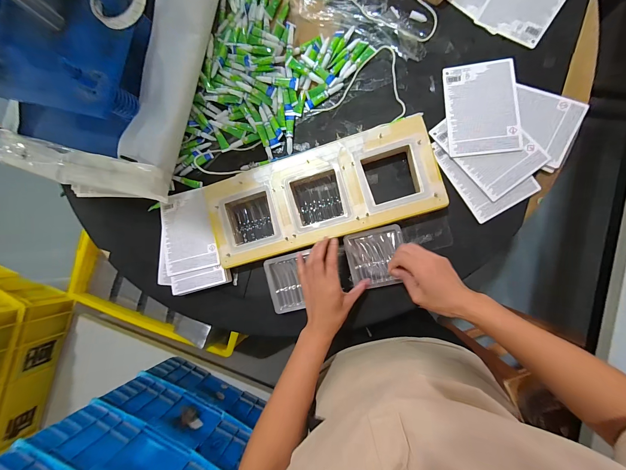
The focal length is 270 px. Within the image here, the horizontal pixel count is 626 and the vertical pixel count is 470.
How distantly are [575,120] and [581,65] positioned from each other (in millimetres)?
105

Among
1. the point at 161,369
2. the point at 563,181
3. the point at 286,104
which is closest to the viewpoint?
the point at 286,104

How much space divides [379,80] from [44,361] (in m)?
1.175

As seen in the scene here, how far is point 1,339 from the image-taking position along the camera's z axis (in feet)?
2.205

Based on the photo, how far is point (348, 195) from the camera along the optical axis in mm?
481

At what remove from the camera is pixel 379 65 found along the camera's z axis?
20.32 inches

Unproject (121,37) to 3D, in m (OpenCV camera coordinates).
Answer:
(-0.318, -0.328, 0.446)

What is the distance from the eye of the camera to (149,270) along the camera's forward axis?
611mm

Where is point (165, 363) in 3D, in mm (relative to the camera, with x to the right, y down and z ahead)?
(-391, 342, 713)

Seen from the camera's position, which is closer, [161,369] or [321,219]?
[321,219]

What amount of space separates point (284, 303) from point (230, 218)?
194mm

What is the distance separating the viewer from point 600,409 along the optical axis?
0.282 metres

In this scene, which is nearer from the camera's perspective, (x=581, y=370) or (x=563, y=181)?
(x=581, y=370)

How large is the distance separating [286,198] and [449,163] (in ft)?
0.994

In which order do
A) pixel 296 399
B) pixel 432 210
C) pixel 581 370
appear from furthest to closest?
pixel 432 210 → pixel 296 399 → pixel 581 370

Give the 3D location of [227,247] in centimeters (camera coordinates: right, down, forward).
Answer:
(-16.5, 2.4, 51.7)

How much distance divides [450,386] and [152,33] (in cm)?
73.9

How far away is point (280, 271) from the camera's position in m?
0.517

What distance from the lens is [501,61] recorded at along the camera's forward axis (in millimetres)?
476

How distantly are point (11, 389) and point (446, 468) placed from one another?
1089 mm

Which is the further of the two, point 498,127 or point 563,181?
point 563,181

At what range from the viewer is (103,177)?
520 millimetres

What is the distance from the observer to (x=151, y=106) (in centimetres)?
50.4
